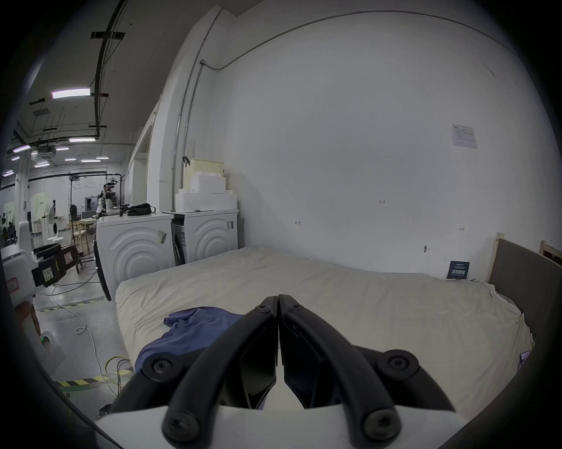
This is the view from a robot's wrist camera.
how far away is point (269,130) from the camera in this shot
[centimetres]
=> around 140.6 centimetres
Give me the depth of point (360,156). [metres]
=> around 1.007 metres
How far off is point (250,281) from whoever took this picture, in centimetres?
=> around 83.4 centimetres
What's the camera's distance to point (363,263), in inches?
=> around 41.9 inches
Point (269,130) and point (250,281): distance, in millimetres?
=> around 1317 millimetres
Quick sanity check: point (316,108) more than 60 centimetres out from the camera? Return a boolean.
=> true
